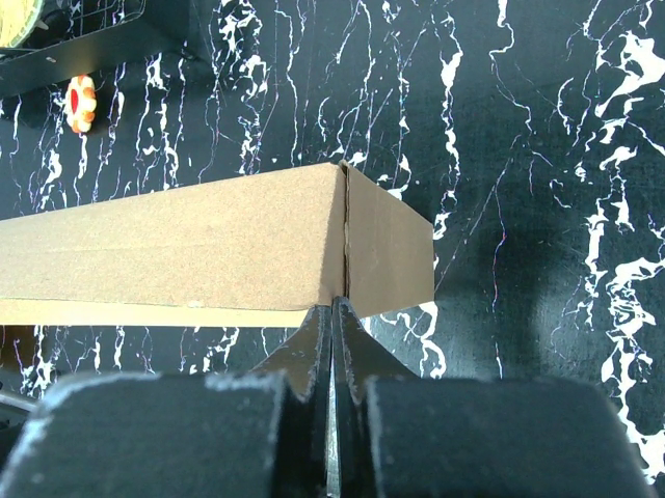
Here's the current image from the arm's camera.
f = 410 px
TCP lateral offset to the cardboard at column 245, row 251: left by 0.032 m
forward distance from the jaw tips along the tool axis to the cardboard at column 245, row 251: 0.017 m
